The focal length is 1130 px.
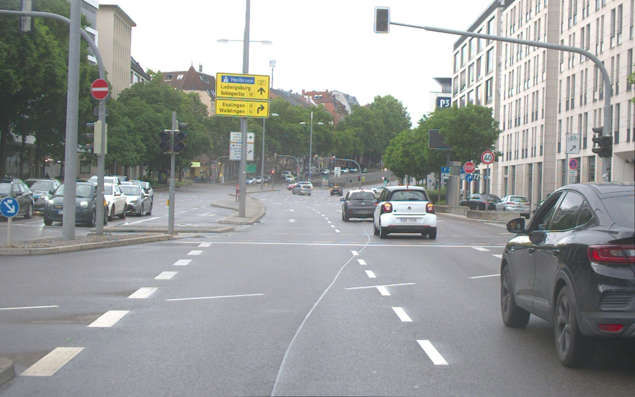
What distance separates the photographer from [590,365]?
8.82m

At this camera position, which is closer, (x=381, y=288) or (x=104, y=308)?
(x=104, y=308)

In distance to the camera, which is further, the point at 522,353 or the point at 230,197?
the point at 230,197

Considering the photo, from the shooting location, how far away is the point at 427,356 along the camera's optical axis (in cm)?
1045

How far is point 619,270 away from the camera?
27.7 ft

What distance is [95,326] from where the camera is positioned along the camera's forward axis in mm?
12187

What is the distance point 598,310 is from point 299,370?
8.67 ft

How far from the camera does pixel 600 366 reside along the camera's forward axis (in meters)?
8.69

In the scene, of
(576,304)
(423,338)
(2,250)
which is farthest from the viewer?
(2,250)

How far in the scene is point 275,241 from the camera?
28624mm

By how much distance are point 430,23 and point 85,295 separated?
18.9 metres

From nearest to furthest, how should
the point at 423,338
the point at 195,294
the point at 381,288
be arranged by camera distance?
1. the point at 423,338
2. the point at 195,294
3. the point at 381,288

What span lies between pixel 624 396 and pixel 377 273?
11370 mm

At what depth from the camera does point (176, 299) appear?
15.1m

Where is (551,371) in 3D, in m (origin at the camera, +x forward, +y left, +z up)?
(9.75, -2.03, -1.51)

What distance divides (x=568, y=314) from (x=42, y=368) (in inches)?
177

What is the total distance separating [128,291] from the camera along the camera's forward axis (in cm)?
1588

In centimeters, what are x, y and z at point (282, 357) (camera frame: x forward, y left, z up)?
(1024, 30, -146)

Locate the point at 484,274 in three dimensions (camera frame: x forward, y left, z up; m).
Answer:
(19.46, -2.90, -1.36)

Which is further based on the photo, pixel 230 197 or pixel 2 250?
pixel 230 197

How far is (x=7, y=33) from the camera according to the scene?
50781mm

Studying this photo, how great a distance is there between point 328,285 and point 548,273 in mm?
7024

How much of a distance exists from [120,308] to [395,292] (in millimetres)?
4283
